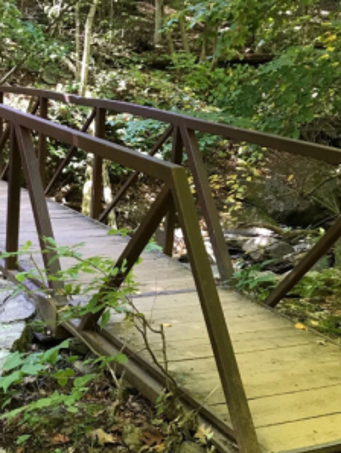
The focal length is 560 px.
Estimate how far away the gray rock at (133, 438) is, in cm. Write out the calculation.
Endpoints: (132, 424), (132, 450)
True span ≈ 12.0 cm
Span in pixels = 450 - 424 = 26 px
Distance from the camera = focal length * true span / span in pixels = 560 * 12.0 / 26 = 258.5 cm
